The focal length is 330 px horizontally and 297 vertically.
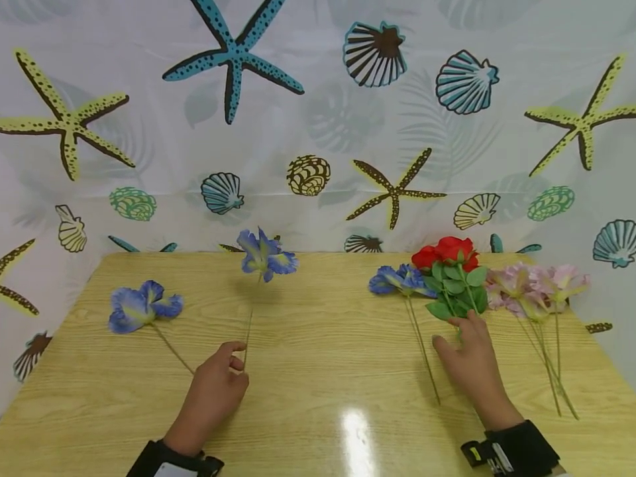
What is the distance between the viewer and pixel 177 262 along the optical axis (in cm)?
72.6

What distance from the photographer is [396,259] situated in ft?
2.580

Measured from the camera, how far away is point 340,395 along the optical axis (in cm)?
52.9

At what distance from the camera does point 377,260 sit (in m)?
0.778

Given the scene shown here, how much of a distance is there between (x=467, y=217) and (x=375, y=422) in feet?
1.576

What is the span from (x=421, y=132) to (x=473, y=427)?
528 mm

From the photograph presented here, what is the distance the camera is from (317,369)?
56.1 centimetres

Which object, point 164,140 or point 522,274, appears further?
point 522,274

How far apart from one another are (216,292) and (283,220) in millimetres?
215

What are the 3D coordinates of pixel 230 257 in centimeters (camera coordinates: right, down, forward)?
(-20.0, 4.8, 75.7)

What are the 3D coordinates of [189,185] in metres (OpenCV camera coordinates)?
(-0.248, -0.113, 0.639)

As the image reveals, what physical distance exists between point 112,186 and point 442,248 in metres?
0.658

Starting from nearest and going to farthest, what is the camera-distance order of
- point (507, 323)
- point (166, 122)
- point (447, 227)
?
point (166, 122) < point (507, 323) < point (447, 227)

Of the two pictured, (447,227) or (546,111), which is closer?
(546,111)

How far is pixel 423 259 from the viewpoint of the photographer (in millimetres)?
720

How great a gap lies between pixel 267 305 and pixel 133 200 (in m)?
0.348

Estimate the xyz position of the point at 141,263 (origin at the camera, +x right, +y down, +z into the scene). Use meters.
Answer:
(-0.382, 0.060, 0.716)

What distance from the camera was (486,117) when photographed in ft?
1.811

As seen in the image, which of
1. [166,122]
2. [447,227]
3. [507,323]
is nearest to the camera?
[166,122]

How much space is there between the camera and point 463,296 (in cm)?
65.4

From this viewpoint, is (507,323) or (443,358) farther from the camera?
(507,323)

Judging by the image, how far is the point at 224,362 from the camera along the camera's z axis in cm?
45.3

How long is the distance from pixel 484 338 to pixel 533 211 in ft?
1.259
